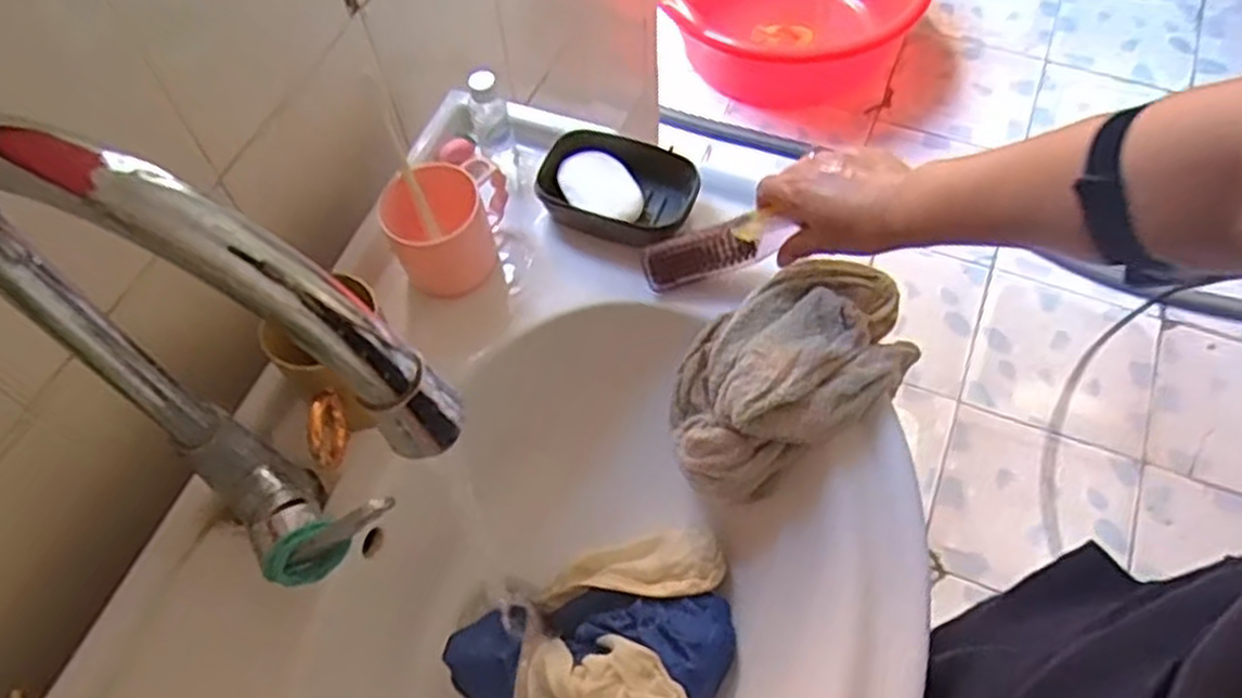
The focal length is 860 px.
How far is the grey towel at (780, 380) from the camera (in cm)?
64.7
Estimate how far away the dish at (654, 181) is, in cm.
72.8
